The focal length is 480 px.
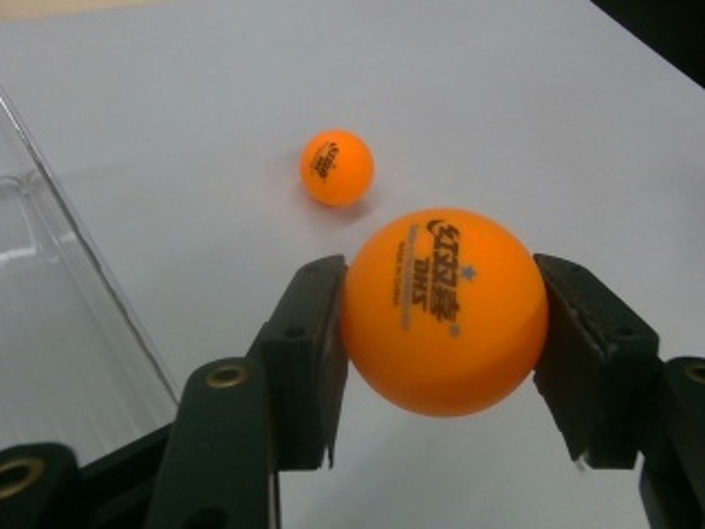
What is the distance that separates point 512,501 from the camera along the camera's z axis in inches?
8.06

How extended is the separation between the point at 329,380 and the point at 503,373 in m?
0.028

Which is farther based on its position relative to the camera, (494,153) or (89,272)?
(494,153)

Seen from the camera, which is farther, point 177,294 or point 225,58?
point 225,58

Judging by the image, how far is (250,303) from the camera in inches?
9.06

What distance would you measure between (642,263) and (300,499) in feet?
0.852

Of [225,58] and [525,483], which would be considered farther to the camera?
[225,58]

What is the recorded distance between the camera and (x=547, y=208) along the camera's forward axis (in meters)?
0.312

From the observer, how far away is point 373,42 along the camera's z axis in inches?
14.54

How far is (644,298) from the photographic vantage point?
0.940 ft

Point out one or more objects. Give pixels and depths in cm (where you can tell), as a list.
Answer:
- clear plastic bin (1,274)
- orange ping-pong ball (443,311): 6.6 cm

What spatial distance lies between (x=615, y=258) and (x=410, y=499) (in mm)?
208

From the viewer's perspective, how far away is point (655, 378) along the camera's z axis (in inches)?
2.56

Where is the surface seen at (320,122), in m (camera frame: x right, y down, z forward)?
(-0.020, -0.091, 0.308)

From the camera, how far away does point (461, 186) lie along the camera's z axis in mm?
305

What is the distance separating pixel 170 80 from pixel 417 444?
0.826 feet

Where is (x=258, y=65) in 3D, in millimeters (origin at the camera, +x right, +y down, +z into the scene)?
(-62, -133, 324)

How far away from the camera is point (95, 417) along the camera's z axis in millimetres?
190
